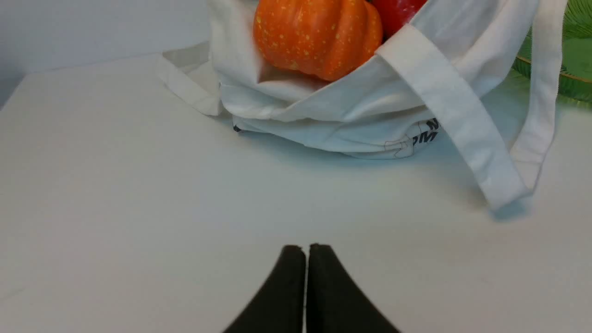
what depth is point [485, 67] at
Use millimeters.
265
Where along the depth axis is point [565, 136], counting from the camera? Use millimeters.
352
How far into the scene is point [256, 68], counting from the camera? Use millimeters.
286
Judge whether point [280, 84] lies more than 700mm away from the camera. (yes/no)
no
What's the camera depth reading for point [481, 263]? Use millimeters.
267
